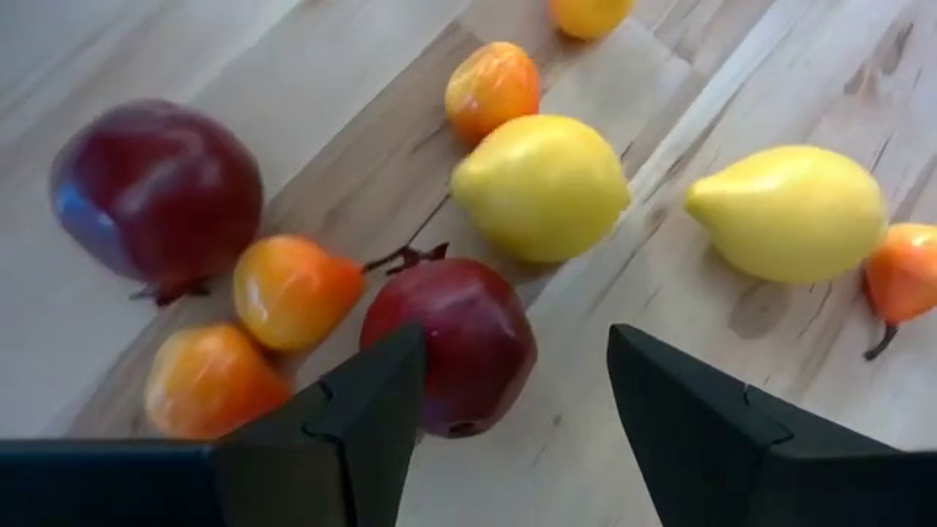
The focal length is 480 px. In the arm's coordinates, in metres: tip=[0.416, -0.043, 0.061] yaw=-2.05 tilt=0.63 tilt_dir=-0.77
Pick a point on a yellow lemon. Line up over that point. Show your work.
Yellow lemon: pixel (540, 186)
Spot straight below the gripper: (510, 351)
Error right in the picture: about 0.010 m
Error up in the picture: about 0.044 m
Picture right, in the arm's axes = (cos(yaw), sin(yaw)) = (cos(-2.05), sin(-2.05)) = (-0.461, -0.887)
Picture up, in the arm's axes = (-sin(yaw), cos(yaw)) = (0.887, -0.461)
Move = error right * picture right + error up * picture up = 0.010 * (-0.461, -0.887) + 0.044 * (0.887, -0.461) = (0.034, -0.029) m
Goal = tip + move = (0.416, -0.043) + (0.034, -0.029) = (0.450, -0.072) m
Distance to move = sqrt(0.034^2 + (-0.029)^2) = 0.045 m
Already lined up (within 0.02 m)? 0.045 >= 0.02, so no
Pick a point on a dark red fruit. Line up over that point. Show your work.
Dark red fruit: pixel (456, 344)
Spot straight below the gripper: (510, 351)
Error right in the picture: about -0.014 m
Error up in the picture: about 0.001 m
Picture right, in the arm's axes = (cos(yaw), sin(yaw)) = (cos(-2.05), sin(-2.05)) = (-0.461, -0.887)
Picture up, in the arm's axes = (-sin(yaw), cos(yaw)) = (0.887, -0.461)
Move = error right * picture right + error up * picture up = -0.014 * (-0.461, -0.887) + 0.001 * (0.887, -0.461) = (0.007, 0.012) m
Goal = tip + move = (0.416, -0.043) + (0.007, 0.012) = (0.423, -0.031) m
Distance to move = sqrt(0.007^2 + 0.012^2) = 0.014 m
Already lined up (within 0.02 m)? 0.014 < 0.02, so yes
